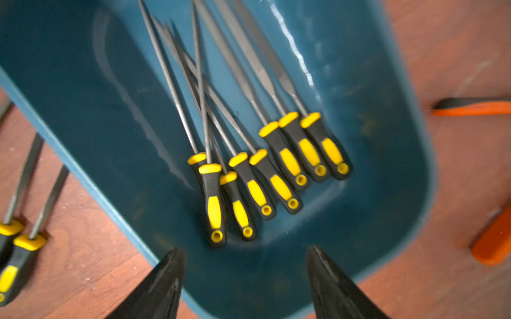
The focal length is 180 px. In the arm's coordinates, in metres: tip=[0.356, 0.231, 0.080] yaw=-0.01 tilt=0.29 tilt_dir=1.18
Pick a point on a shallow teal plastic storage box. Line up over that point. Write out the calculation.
Shallow teal plastic storage box: pixel (110, 142)
Going straight down, the gripper lands at: (242, 209)
Gap right in the image: about -0.079 m
Gap up in the image: about 0.055 m
Image right, in the arm's axes = (cos(yaw), sin(yaw)) = (cos(-0.01), sin(-0.01)) = (1.000, -0.010)
Image up, in the arm's axes = (-sin(yaw), cos(yaw)) = (0.010, 1.000)
Move = gap right * image right + gap up * image up = -0.079 * (1.000, -0.010) + 0.055 * (0.010, 1.000) = (-0.078, 0.056) m
New position = tip + move = (0.356, 0.231) + (-0.078, 0.056) = (0.278, 0.287) m
Distance to move = sqrt((-0.078)^2 + 0.056^2) = 0.096 m
Lined up to begin with (within 0.02 m)? 0.096 >= 0.02, so no
